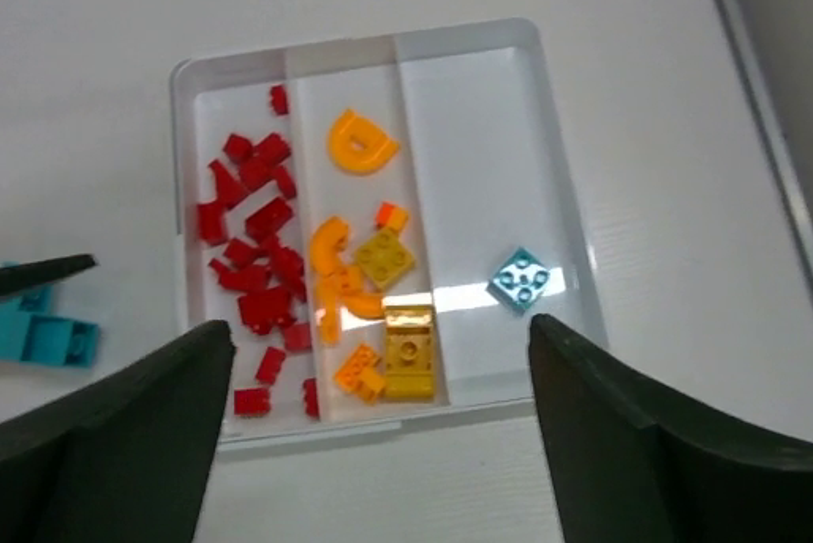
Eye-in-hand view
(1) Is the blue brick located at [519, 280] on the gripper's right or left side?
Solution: right
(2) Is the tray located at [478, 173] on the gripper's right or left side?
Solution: right
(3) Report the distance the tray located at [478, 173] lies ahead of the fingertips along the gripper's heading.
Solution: 25.2cm
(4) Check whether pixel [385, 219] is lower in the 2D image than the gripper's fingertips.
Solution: no
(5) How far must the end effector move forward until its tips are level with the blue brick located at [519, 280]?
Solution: 16.9cm
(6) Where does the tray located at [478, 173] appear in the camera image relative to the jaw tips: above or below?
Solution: above
